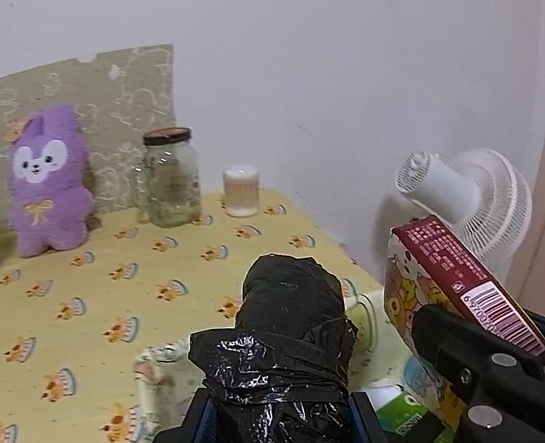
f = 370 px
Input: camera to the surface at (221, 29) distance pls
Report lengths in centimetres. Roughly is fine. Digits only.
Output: 57
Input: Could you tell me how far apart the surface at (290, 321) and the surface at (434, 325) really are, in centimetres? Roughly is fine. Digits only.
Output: 5
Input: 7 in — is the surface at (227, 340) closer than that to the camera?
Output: Yes.
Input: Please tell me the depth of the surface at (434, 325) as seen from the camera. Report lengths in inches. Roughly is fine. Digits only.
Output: 4
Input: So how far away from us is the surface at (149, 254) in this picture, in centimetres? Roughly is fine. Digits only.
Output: 47
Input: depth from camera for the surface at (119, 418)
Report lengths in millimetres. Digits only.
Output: 238
